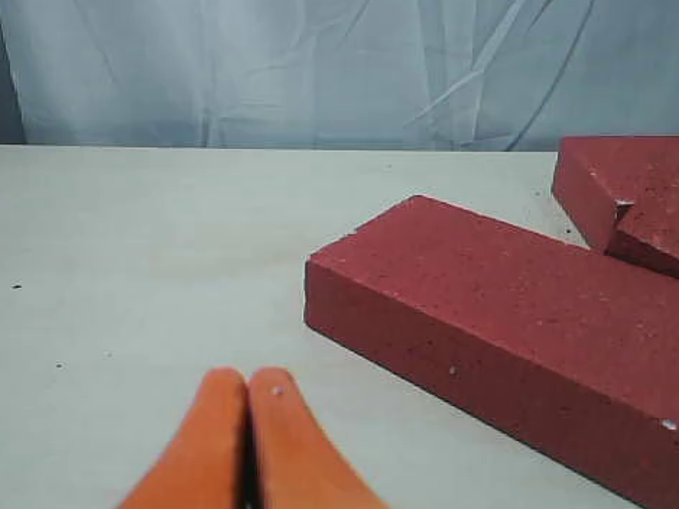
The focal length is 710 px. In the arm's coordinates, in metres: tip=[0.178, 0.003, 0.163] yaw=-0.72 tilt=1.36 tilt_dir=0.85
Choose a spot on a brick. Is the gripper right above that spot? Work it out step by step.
Brick: at (569, 346)
Where the gripper would land: below the image
Gap right in the image ≈ 0.164 m
Gap up in the image ≈ 0.183 m
Image right, in the arm's axes = (cos(yaw), sin(yaw)) = (cos(-0.72), sin(-0.72)) = (0.752, -0.659)
Image up, in the arm's axes = (-sin(yaw), cos(yaw)) = (0.659, 0.752)
Move = gap right · image right + gap up · image up = 0.164 · (0.752, -0.659) + 0.183 · (0.659, 0.752) = (0.244, 0.030) m
New position = tip + move = (0.178, 0.003) + (0.244, 0.030) = (0.422, 0.033) m
Length of the move = √(0.244² + 0.030²) = 0.246 m
Lined up (within 0.02 m)? 0.246 ≥ 0.02, so no
